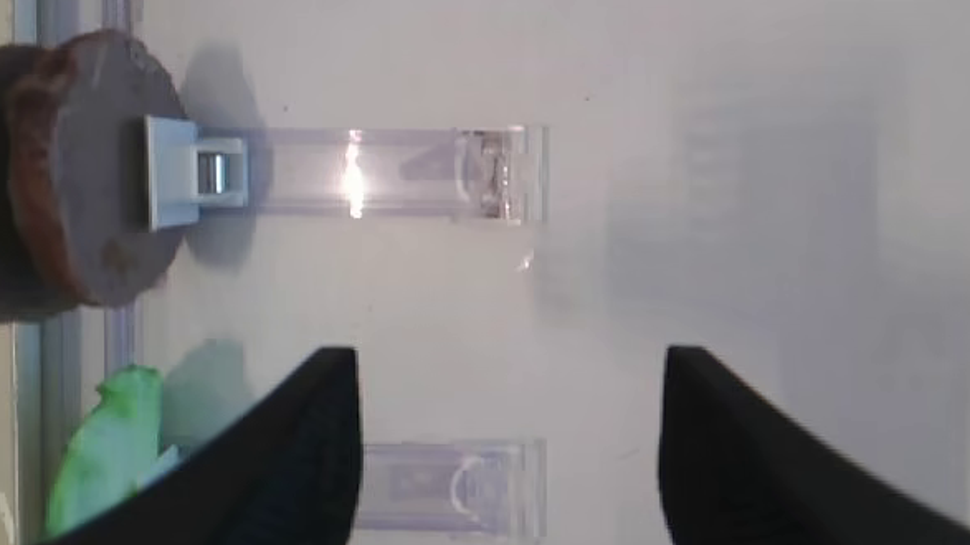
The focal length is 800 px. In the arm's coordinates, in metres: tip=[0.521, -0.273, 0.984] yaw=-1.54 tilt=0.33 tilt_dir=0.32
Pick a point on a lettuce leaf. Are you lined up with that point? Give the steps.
Lettuce leaf: at (111, 441)
Where the gripper would land: (553, 264)
Error right in the picture ~ -0.142 m
Error up in the picture ~ -0.053 m
Picture right, in the arm's axes = (cos(yaw), sin(yaw)) = (cos(-1.54), sin(-1.54)) = (0.031, -1.000)
Picture up, in the arm's axes = (-sin(yaw), cos(yaw)) = (1.000, 0.031)
Move = error right * picture right + error up * picture up = -0.142 * (0.031, -1.000) + (-0.053) * (1.000, 0.031) = (-0.057, 0.140) m
Goal = tip + move = (0.521, -0.273) + (-0.057, 0.140) = (0.464, -0.133) m
Length of the move = sqrt((-0.057)**2 + 0.140**2) = 0.151 m
Lined up (within 0.02 m)? 0.151 >= 0.02, so no
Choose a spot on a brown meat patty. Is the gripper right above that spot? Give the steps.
Brown meat patty: at (80, 169)
Where the gripper would land: (553, 264)
Error right in the picture ~ -0.141 m
Error up in the picture ~ 0.035 m
Picture right, in the arm's axes = (cos(yaw), sin(yaw)) = (cos(-1.54), sin(-1.54)) = (0.031, -1.000)
Picture up, in the arm's axes = (-sin(yaw), cos(yaw)) = (1.000, 0.031)
Move = error right * picture right + error up * picture up = -0.141 * (0.031, -1.000) + 0.035 * (1.000, 0.031) = (0.031, 0.142) m
Goal = tip + move = (0.521, -0.273) + (0.031, 0.142) = (0.552, -0.131) m
Length of the move = sqrt(0.031**2 + 0.142**2) = 0.145 m
Lined up (within 0.02 m)? 0.145 >= 0.02, so no
